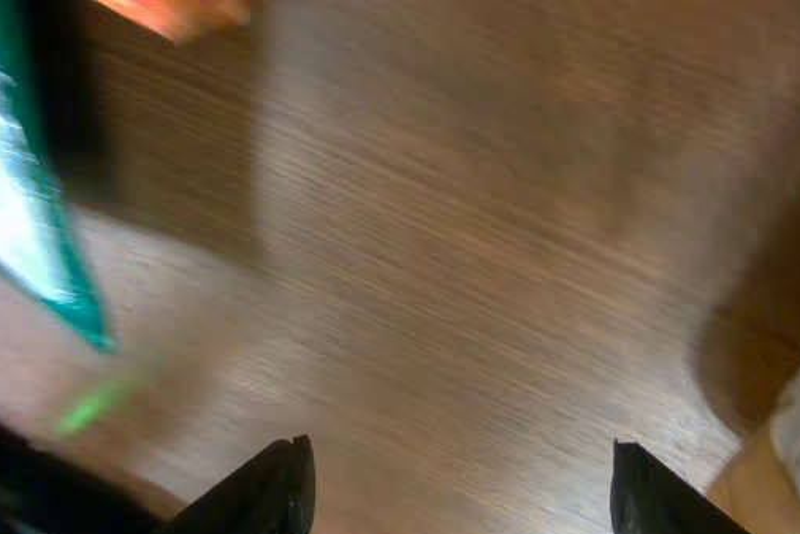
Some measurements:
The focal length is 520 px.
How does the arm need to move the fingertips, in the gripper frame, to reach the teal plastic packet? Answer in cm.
Shift 10.9 centimeters left, 3.3 centimeters up and 4.7 centimeters forward.
